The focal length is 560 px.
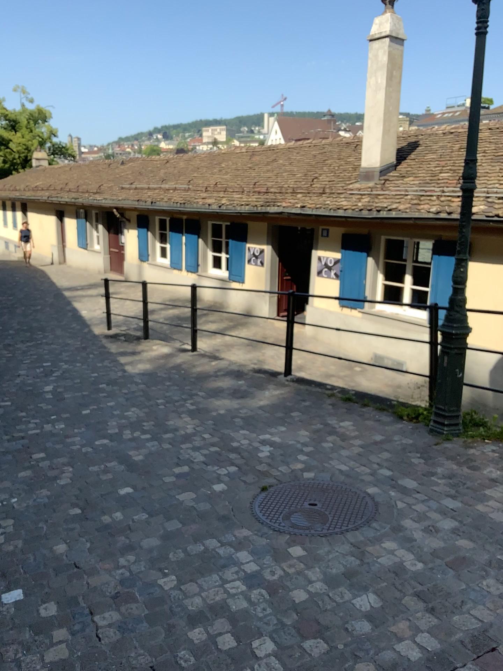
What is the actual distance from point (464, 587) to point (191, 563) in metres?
1.25

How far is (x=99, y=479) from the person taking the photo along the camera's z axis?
12.4 ft

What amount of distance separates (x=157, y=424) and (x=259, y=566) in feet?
7.98

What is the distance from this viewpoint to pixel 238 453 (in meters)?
4.21

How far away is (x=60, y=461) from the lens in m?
4.14

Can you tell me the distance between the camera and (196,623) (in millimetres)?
2305

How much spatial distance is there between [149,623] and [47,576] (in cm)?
66

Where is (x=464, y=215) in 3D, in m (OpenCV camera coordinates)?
(1.52, -0.86, 4.06)

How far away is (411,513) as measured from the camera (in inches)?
123

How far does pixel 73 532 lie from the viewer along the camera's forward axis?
10.2 ft

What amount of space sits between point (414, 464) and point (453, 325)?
1.14 meters

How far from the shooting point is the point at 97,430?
4797 millimetres

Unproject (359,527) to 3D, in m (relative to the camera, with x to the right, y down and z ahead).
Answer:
(0.57, 1.03, 3.01)

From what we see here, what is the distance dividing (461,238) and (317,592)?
2763mm

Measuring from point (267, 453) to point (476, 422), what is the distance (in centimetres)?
178

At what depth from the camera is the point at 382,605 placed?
2.36 m

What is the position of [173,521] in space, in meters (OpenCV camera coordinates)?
(-0.45, 1.05, 3.15)

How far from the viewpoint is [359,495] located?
3.39 meters
